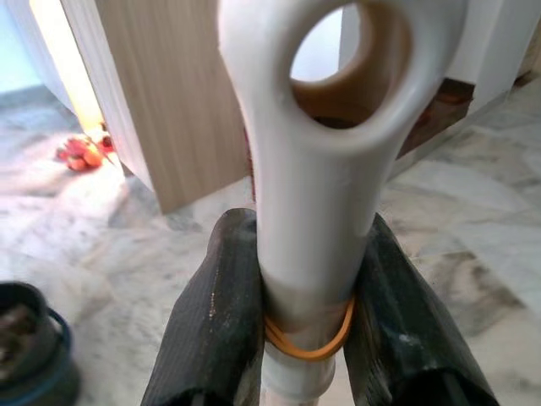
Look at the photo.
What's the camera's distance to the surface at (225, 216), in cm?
9.7 centimeters
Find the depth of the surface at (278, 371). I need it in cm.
8.2 centimeters
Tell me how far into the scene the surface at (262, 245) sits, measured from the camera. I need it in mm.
66 millimeters
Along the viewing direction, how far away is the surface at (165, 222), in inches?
49.5 inches
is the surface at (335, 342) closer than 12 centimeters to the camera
Yes
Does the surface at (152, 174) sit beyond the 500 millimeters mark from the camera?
Yes
